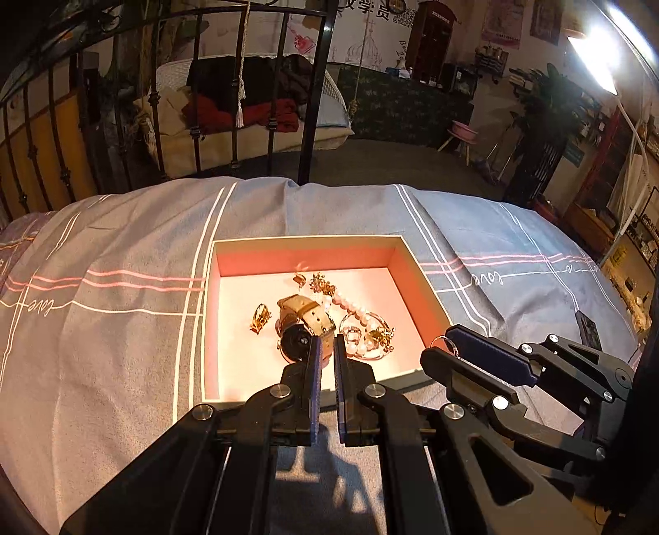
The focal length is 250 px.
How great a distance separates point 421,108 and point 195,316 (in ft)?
9.080

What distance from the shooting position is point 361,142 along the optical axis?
82.63 inches

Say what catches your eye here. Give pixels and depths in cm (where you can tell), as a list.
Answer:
- bed (124,255): 21.5 cm
- thin ring (440,343)
- watch (305,325)
- shallow open box (406,264): 25.9 cm

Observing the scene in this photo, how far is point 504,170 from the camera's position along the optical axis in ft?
6.729

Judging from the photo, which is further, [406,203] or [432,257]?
[406,203]

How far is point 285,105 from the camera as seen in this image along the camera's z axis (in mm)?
1058

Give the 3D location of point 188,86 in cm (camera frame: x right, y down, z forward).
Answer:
(-78.3, -106.7, 94.5)

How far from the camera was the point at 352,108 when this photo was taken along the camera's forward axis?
122.7 cm

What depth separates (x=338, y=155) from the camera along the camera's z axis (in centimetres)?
176.5

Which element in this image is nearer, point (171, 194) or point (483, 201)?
point (171, 194)

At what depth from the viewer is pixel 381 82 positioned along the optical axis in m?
1.751

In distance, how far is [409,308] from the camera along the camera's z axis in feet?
0.845

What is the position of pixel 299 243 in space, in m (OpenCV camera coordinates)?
(-0.029, -0.033, 0.241)

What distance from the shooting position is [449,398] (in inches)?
3.70

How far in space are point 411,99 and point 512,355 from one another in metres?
2.685

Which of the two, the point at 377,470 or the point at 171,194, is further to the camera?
the point at 171,194

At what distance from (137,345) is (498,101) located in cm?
342.6

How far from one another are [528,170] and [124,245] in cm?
287.5
